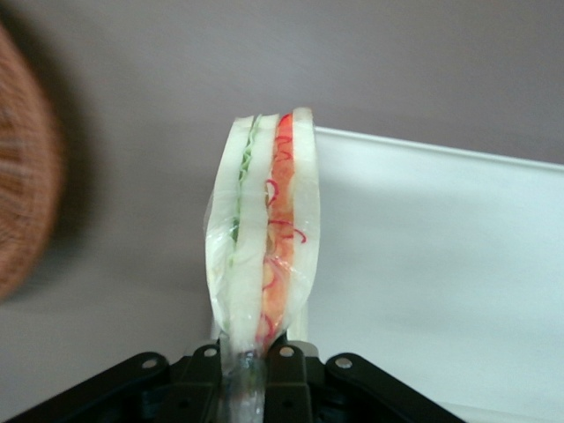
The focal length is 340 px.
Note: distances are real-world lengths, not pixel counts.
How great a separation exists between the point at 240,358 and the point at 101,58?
0.27 metres

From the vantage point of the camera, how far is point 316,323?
327mm

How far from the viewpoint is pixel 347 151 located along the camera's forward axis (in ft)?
0.93

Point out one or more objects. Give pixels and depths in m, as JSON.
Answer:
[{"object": "sandwich", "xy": [261, 239], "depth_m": 0.145}]

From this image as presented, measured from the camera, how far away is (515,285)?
307 millimetres

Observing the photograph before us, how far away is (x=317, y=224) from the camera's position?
153 mm

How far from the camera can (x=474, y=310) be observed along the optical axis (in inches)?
12.41

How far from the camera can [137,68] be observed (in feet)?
0.91

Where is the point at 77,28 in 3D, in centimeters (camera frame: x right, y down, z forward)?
(-16.4, -14.9, 27.0)

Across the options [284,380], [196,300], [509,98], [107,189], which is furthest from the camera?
[196,300]

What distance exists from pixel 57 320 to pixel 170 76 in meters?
0.27

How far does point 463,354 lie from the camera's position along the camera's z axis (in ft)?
1.08

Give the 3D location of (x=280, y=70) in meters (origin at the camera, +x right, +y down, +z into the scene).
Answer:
(-0.003, -0.116, 0.273)

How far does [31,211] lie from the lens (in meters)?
0.25

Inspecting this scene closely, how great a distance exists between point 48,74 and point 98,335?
0.25 meters

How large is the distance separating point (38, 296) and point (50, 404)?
306mm

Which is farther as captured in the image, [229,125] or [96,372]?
[96,372]

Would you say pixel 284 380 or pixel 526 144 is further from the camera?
pixel 526 144
